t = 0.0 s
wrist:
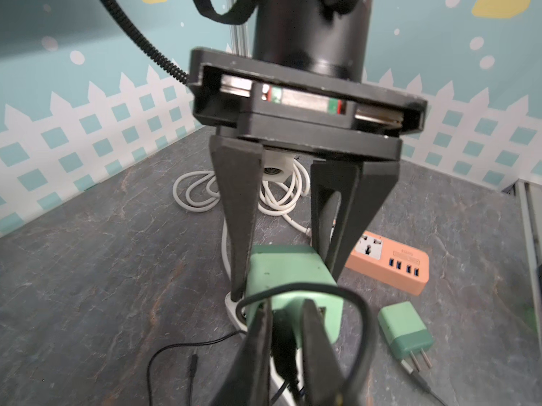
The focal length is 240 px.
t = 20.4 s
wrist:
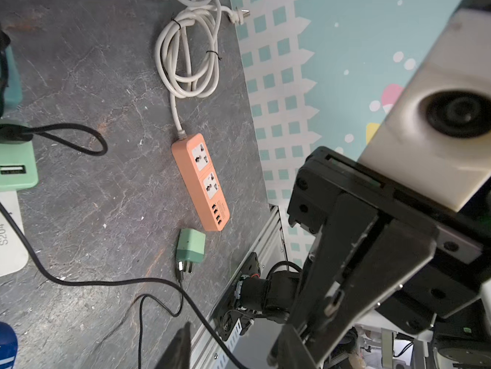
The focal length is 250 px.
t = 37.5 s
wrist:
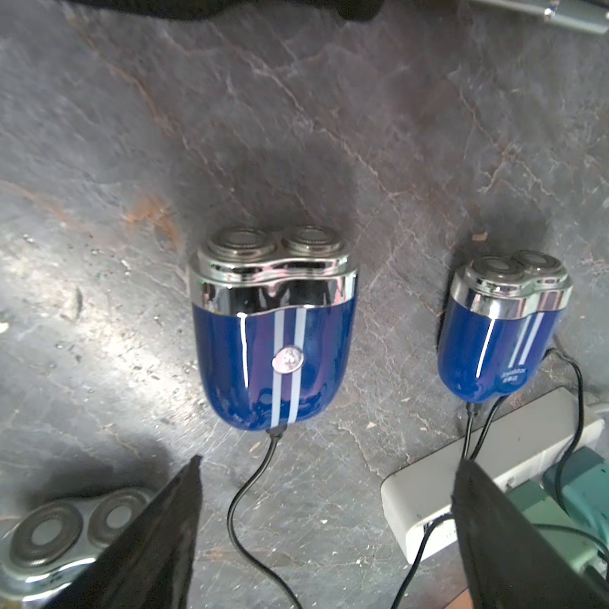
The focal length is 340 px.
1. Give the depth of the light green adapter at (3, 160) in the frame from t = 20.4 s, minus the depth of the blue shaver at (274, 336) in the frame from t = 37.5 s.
44mm
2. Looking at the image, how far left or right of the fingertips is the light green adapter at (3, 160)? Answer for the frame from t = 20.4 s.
Left by 139mm
